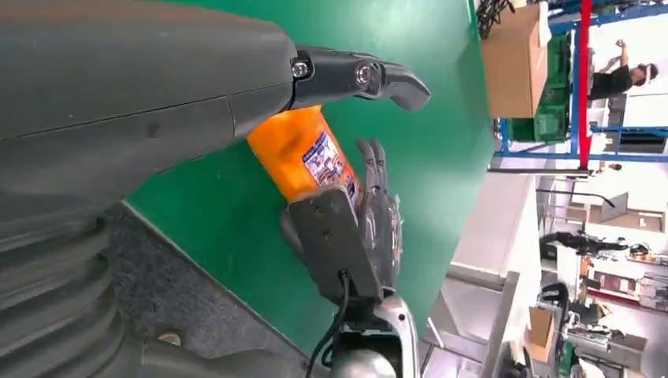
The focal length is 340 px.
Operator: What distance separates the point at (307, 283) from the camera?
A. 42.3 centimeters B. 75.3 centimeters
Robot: A.
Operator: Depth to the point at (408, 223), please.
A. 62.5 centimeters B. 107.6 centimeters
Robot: A.
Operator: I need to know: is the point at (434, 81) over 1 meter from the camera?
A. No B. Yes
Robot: A.
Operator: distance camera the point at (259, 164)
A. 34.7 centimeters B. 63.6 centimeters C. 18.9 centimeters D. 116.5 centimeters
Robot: A.
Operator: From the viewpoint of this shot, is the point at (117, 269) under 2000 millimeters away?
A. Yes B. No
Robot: A.
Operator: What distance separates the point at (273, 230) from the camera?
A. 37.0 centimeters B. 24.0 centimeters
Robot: A.
